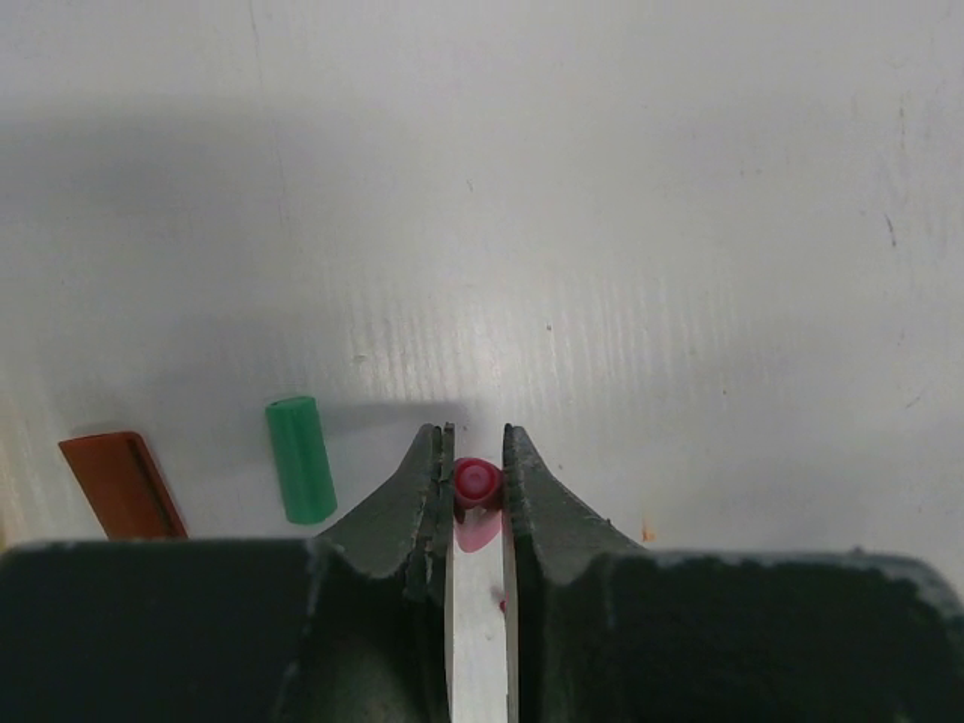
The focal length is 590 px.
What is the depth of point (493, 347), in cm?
16.8
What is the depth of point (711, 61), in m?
0.187
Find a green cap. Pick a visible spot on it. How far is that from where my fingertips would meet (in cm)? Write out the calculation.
Where the fingertips would meet: pixel (483, 439), depth: about 14.9 cm
Green cap: pixel (298, 452), depth: about 14.4 cm
Ahead = object depth - fingertip depth = 14.4 - 14.9 = -0.5 cm
Right of the fingertips: about -4.5 cm
Down from the fingertips: about 0.3 cm
Distance = sqrt(ahead^2 + right^2 + down^2) = sqrt((-0.5)^2 + (-4.5)^2 + 0.3^2) = 4.5 cm
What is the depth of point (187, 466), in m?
0.142
